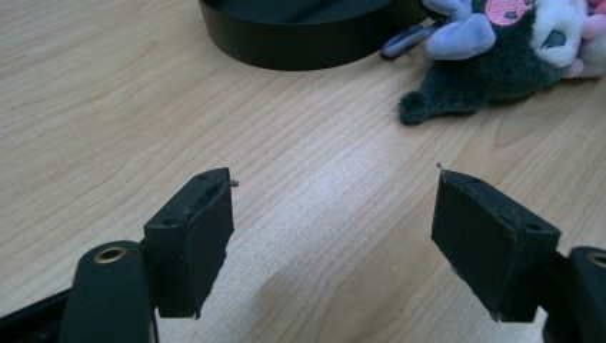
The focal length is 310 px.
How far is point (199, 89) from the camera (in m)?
0.192
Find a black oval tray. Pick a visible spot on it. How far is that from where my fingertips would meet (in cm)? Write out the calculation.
Where the fingertips would meet: pixel (331, 189), depth ≈ 11.2 cm
Black oval tray: pixel (285, 35), depth ≈ 17.9 cm
Ahead = object depth − fingertip depth = 17.9 − 11.2 = 6.7 cm
Right of the fingertips ≈ -2.0 cm
Down from the fingertips ≈ -8.6 cm
Total distance = √(ahead² + right² + down²) = √(6.7² + (-2.0)² + (-8.6)²) = 11.1 cm
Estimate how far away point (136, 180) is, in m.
0.153
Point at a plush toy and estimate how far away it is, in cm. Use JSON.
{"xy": [503, 43], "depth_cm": 14.1}
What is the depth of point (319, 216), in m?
0.136
